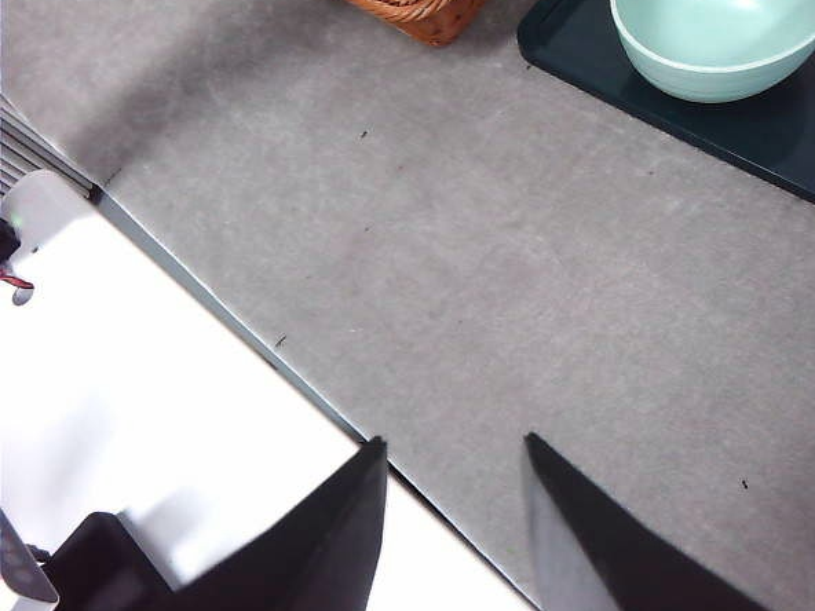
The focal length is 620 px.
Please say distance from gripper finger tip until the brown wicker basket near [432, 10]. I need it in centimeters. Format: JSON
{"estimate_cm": 33.8}
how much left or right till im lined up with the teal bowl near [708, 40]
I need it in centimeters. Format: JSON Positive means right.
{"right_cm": 15.9}
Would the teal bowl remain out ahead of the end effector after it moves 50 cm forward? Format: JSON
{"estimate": false}
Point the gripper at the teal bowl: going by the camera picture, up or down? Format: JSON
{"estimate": "up"}
